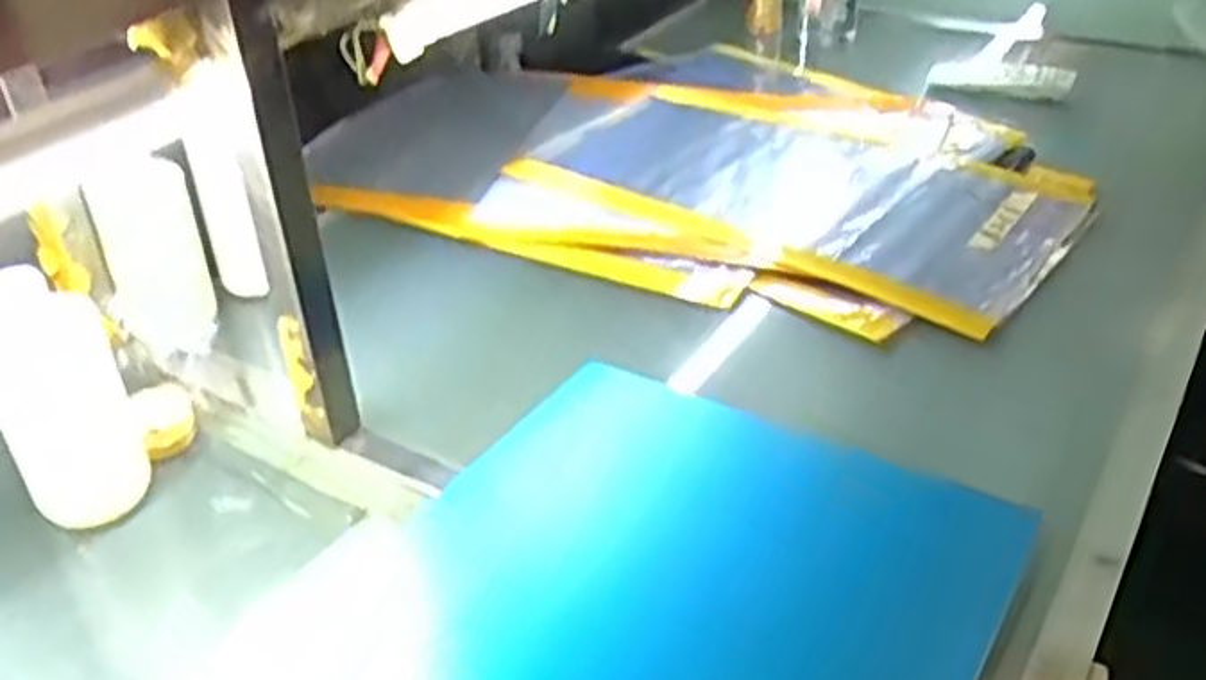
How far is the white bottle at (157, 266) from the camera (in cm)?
91.3
